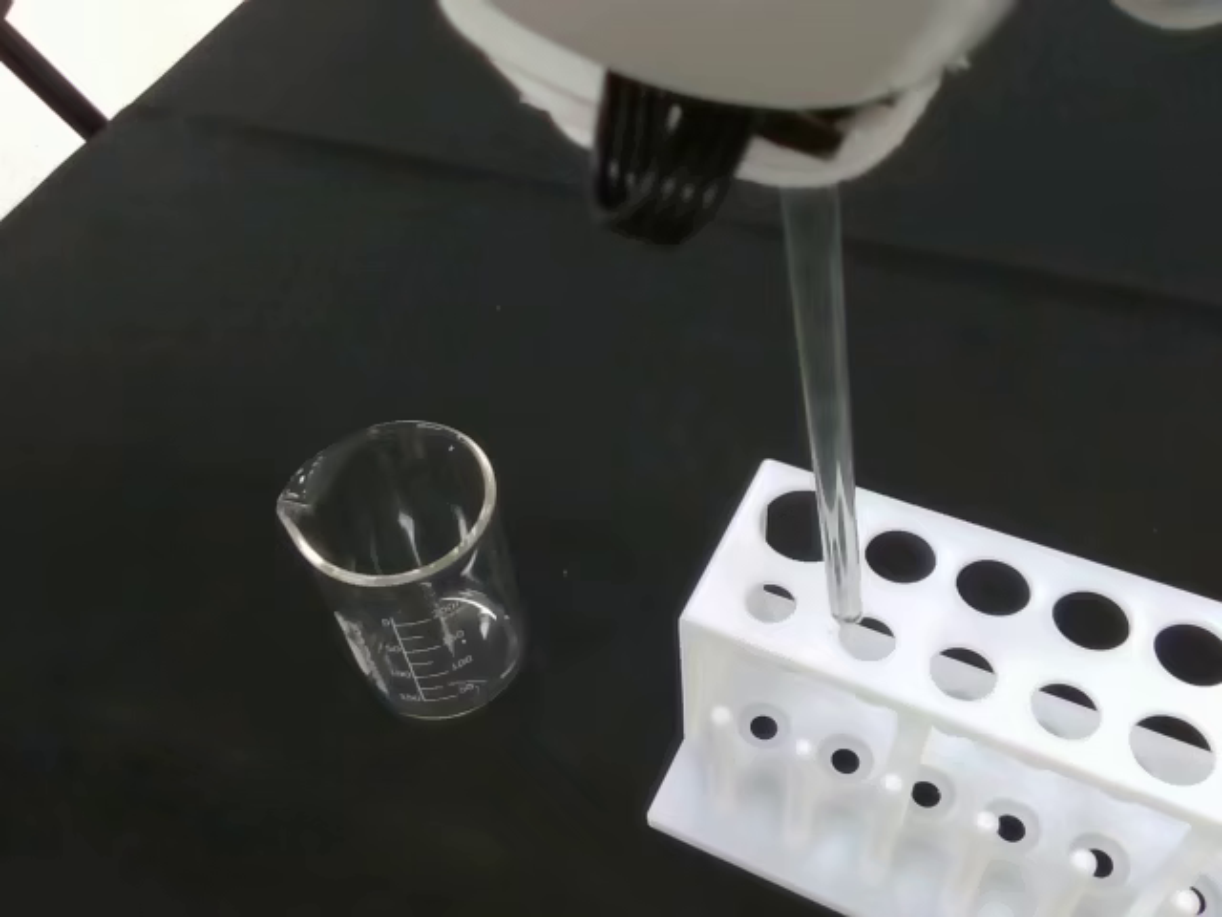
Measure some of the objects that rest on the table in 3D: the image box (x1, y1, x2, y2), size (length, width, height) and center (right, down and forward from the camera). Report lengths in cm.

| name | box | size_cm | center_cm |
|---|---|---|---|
| clear glass beaker | [277, 422, 525, 718] | [6.9, 6.6, 9.8] | [-6.9, 4.5, 42.3] |

